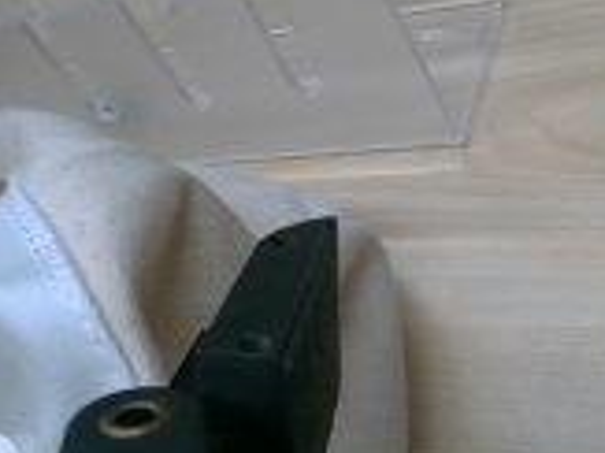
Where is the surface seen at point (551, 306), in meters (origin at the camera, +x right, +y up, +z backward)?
(0.057, -0.018, -0.178)

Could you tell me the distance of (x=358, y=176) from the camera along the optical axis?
0.775ft

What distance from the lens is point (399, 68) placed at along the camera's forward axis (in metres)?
0.21

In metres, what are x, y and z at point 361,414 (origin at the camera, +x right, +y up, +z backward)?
(0.012, -0.038, -0.163)

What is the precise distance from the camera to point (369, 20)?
198 mm

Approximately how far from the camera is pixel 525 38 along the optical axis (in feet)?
0.78

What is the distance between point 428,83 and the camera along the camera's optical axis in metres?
0.21

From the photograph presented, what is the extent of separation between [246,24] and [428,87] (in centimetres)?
5.0

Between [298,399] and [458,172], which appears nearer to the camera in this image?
[298,399]

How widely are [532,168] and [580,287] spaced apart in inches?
1.61

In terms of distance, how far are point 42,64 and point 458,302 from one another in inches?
5.82

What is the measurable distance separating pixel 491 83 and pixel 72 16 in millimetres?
119

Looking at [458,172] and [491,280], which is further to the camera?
[458,172]

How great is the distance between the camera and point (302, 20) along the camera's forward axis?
20.6 cm

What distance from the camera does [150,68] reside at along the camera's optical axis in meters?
0.24

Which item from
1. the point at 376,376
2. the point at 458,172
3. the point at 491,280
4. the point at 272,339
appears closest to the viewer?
the point at 272,339

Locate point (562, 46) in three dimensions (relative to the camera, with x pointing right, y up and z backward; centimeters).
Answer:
(7.6, 5.3, -22.8)

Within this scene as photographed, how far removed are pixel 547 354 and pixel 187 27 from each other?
0.416ft

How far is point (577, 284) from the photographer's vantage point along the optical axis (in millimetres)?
179

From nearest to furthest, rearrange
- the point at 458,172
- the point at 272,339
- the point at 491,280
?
the point at 272,339 < the point at 491,280 < the point at 458,172

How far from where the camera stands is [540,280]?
0.604 ft

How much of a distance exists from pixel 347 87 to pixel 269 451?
0.16m
